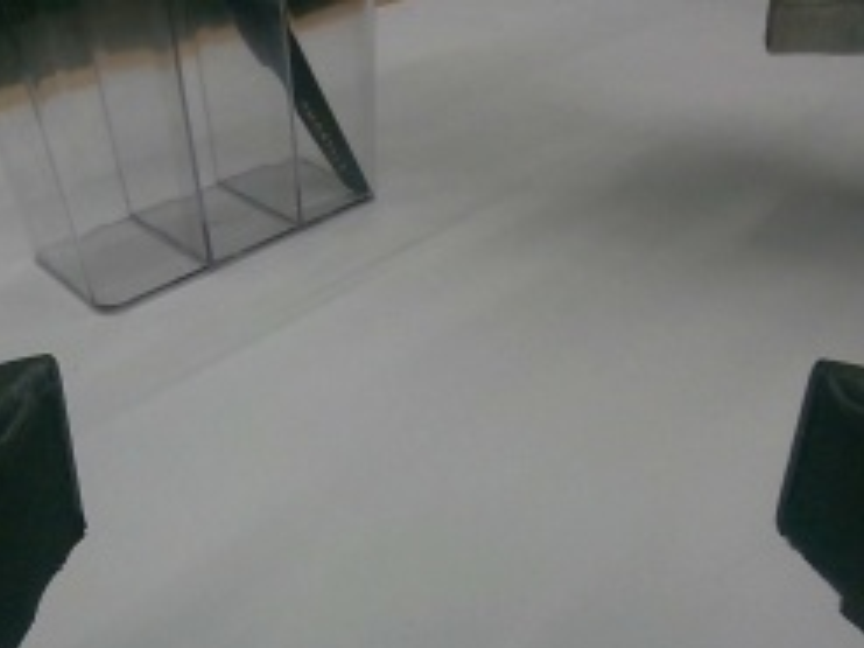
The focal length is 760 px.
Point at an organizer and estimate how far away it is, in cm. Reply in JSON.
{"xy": [180, 110], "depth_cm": 23.4}
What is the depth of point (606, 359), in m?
0.239
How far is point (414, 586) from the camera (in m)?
0.175
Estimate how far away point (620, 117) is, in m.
0.391
